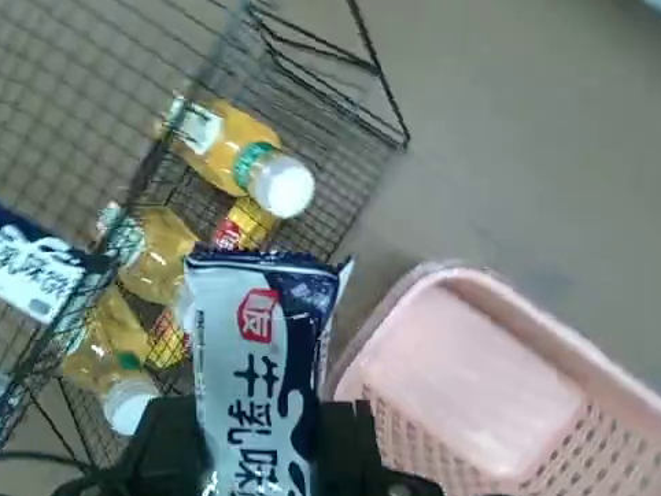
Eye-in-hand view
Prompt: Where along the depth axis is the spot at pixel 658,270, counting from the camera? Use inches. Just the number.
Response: 23.8

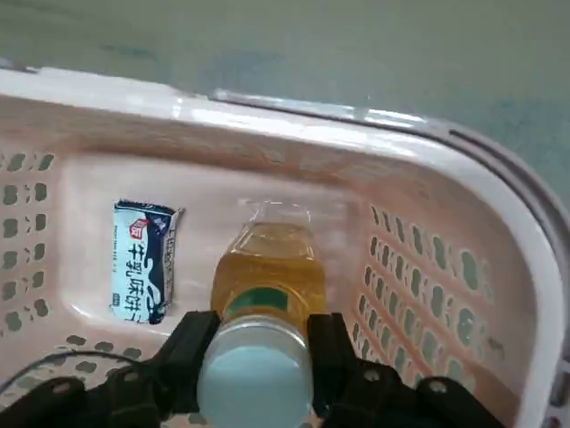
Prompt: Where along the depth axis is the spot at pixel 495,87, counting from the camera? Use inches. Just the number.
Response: 9.9

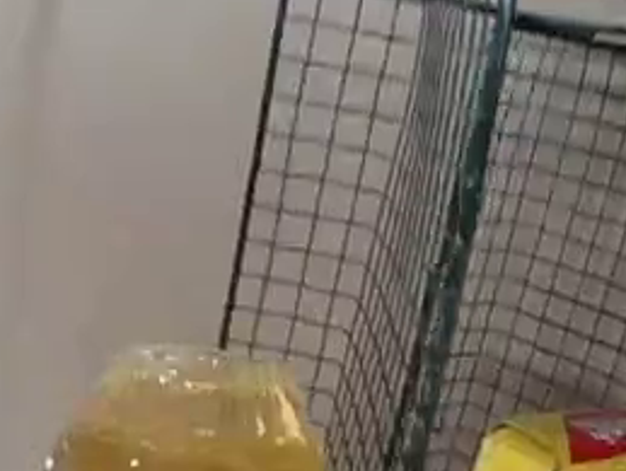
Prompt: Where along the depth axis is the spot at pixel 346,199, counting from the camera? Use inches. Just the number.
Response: 20.5

